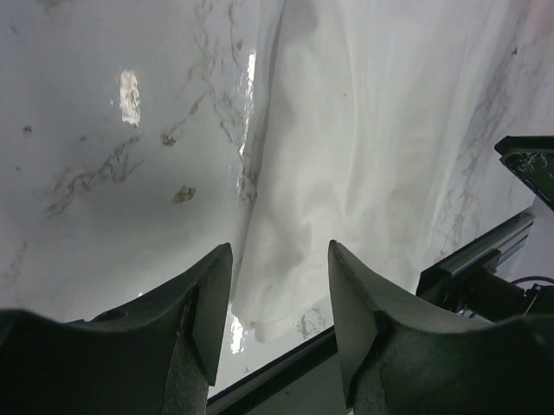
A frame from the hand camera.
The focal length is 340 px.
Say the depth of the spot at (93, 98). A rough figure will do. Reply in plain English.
The depth of the spot at (93, 98) is 11 cm.

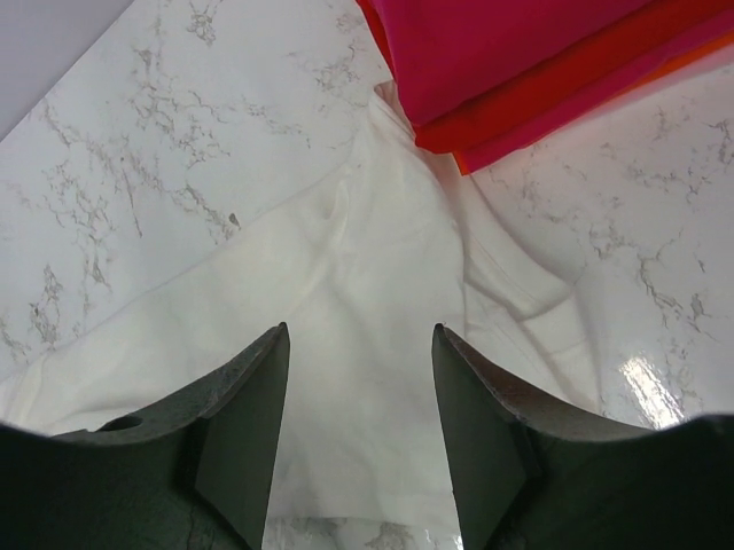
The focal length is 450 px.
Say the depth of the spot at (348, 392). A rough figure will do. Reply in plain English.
The depth of the spot at (348, 392) is 32 cm.

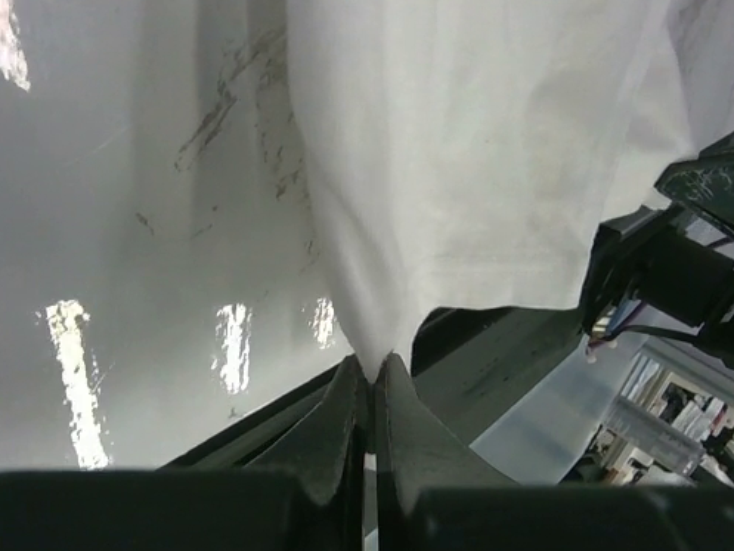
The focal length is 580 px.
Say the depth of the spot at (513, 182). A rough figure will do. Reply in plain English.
The depth of the spot at (513, 182) is 20 cm.

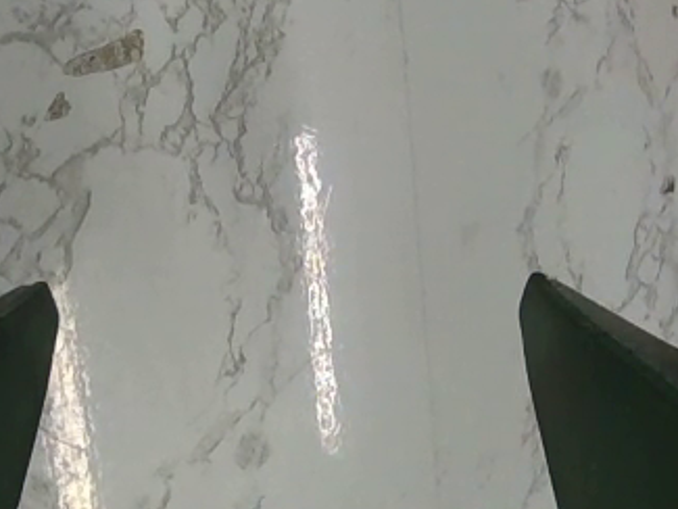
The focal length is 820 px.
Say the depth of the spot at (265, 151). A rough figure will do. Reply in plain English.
The depth of the spot at (265, 151) is 27 cm.

